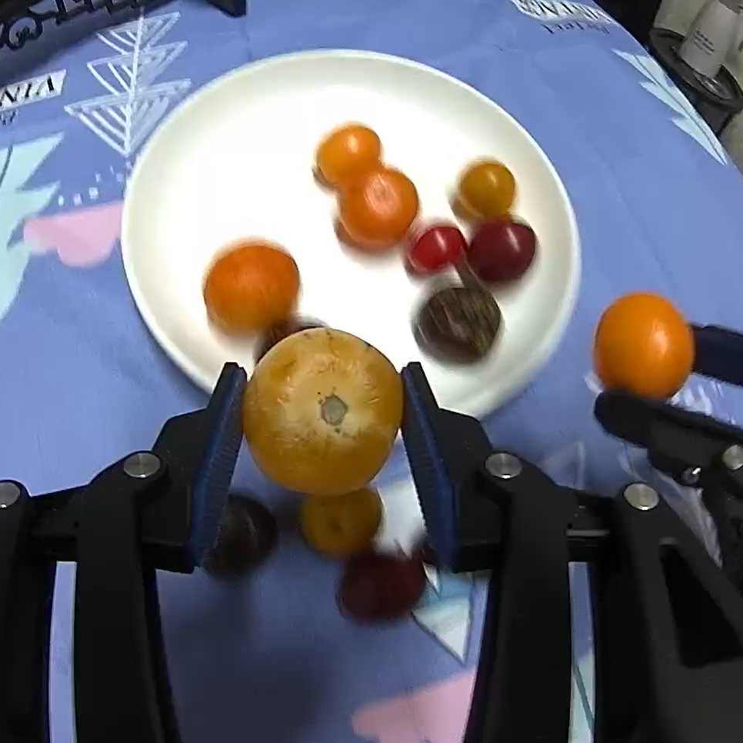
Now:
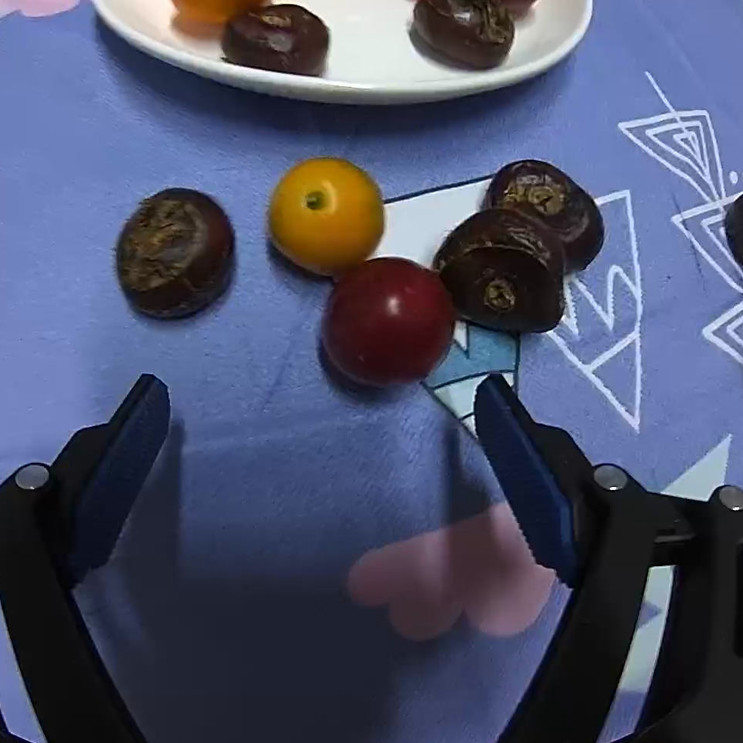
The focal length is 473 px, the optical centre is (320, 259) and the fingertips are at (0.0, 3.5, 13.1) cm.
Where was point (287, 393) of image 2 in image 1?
[313, 621]
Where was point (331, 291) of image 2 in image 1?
[344, 568]
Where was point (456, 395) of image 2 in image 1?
[430, 619]
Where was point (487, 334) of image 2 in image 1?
[452, 575]
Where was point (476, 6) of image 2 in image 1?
[470, 321]
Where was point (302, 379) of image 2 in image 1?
[324, 611]
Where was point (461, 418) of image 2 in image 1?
[433, 632]
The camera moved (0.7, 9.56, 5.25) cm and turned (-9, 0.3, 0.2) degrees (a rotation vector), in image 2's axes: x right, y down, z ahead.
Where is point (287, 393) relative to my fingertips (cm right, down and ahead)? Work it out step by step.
Match in image 1: (313, 621)
Lens distortion: too large to triangulate
Estimated depth ≈ 14.2 cm
Right of the camera = (x − centre x) × depth / focal length = (287 − 320) × 14.2 / 473 = -1.0 cm
Down from the camera = (y − centre y) × depth / focal length = (393 − 259) × 14.2 / 473 = 4.0 cm
Offset = (right, down, depth) − fingertips = (-1.0, 4.0, 14.2) − (0.0, 3.5, 13.1) = (-1.0, 0.5, 1.1) cm
Between the fingers? maybe
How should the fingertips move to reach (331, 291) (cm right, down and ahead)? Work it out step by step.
Match in image 1: (344, 568)
Lens distortion: too large to triangulate
Estimated depth ≈ 13.1 cm
Right of the camera = (x − centre x) × depth / focal length = (331 − 320) × 13.1 / 473 = 0.3 cm
Down from the camera = (y − centre y) × depth / focal length = (291 − 259) × 13.1 / 473 = 0.9 cm
Offset = (right, down, depth) − fingertips = (0.3, 0.9, 13.1) − (0.0, 3.5, 13.1) = (0.3, -2.6, 0.0) cm
Between the fingers? no
